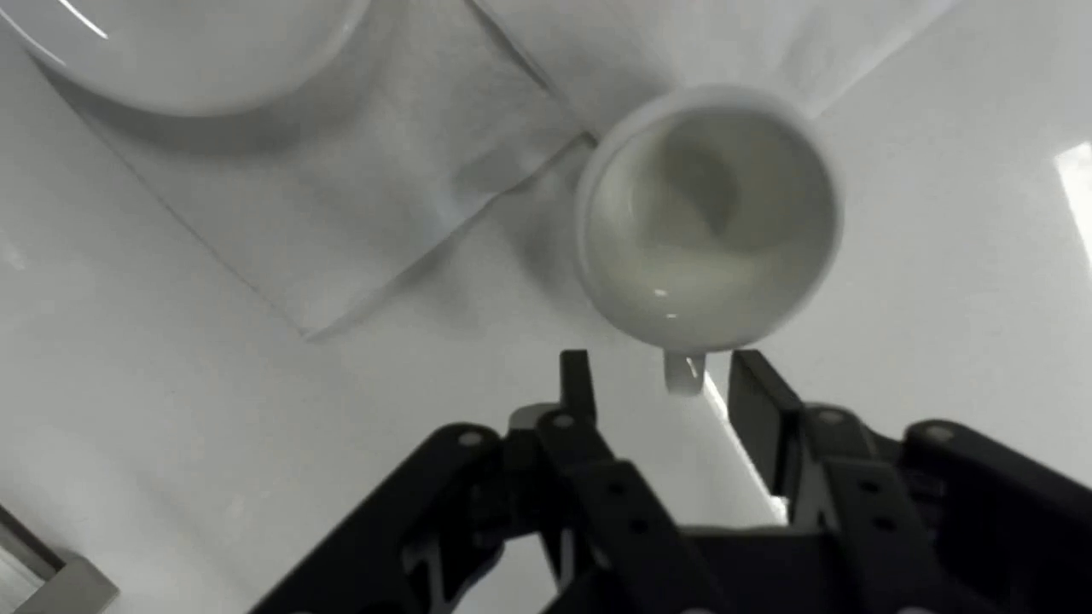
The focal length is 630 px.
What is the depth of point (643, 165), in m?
0.19
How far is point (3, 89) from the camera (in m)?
0.19
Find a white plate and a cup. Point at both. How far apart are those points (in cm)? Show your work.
White plate: pixel (180, 56), depth ≈ 17.3 cm
Cup: pixel (711, 207), depth ≈ 19.2 cm
Gap across the image ≈ 15.6 cm
Depth gap = 19.2 − 17.3 = 1.9 cm
Straight-line distance = √(gap across the image² + depth gap²) = √(15.6² + 1.9²) = 15.7 cm
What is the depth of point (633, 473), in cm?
10.1
